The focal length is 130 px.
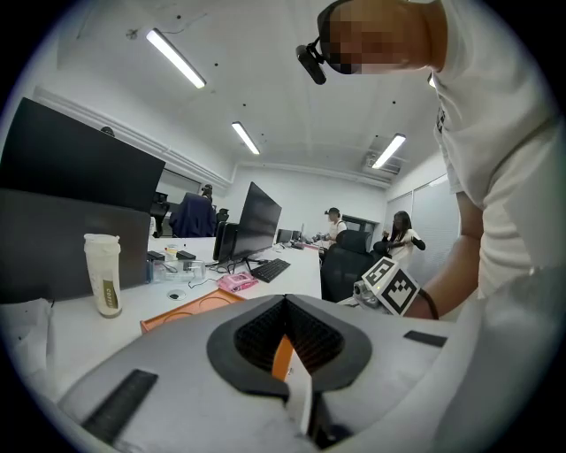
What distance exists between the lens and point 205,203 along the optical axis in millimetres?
1418

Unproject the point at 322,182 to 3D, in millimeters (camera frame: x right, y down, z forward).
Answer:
(1219, -1317, 3903)

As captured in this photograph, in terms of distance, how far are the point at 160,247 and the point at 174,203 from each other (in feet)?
11.323

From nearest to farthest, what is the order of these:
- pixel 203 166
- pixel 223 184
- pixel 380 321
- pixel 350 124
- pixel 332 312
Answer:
pixel 380 321 → pixel 332 312 → pixel 350 124 → pixel 203 166 → pixel 223 184

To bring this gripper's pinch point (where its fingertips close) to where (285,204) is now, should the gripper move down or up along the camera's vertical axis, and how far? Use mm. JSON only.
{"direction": "up", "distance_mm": 695}

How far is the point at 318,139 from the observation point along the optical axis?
10.698ft

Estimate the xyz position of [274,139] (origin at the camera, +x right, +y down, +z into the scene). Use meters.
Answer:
(-0.247, -2.584, 3.578)

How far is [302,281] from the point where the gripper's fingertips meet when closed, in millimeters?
766

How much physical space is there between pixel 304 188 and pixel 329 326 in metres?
4.191

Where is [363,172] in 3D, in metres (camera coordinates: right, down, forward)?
(2.385, -1.559, 3.454)

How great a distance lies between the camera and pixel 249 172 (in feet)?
14.630

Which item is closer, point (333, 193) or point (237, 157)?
point (333, 193)

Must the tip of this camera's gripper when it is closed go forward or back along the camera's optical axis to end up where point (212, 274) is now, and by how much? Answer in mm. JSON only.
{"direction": "forward", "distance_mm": 490}

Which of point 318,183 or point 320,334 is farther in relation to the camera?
point 318,183

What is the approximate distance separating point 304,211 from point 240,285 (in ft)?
11.838

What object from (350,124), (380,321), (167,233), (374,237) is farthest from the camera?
(374,237)

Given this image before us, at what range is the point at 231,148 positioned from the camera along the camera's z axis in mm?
4166

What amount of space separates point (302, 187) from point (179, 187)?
3.807 metres

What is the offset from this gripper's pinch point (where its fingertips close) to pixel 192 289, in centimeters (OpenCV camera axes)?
(-35.8, 19.7, 31.7)

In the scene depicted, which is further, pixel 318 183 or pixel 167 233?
pixel 318 183

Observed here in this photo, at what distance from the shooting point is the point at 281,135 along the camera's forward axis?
3371 mm

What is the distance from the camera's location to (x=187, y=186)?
357.5 cm

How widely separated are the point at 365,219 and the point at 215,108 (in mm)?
5067

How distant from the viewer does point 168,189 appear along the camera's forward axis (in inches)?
118.33

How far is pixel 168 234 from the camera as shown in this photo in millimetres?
2812

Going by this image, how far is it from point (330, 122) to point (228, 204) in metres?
4.042

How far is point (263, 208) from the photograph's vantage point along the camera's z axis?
2.561ft
